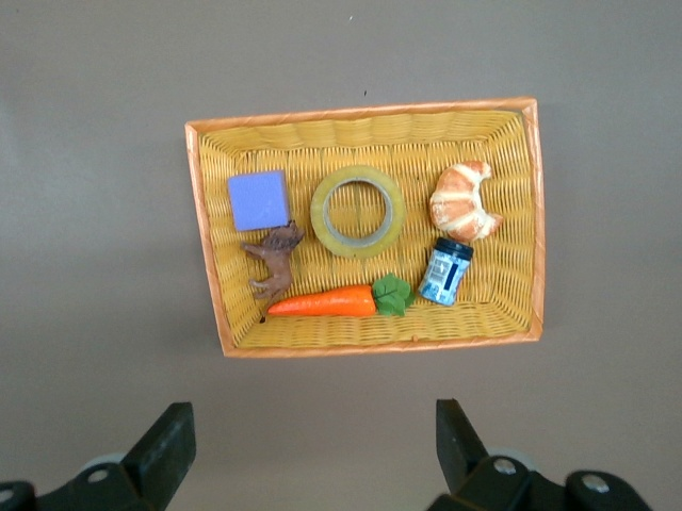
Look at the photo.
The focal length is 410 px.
Robot, is the yellow basket at (361, 111) under 70cm from your finger tips?

yep

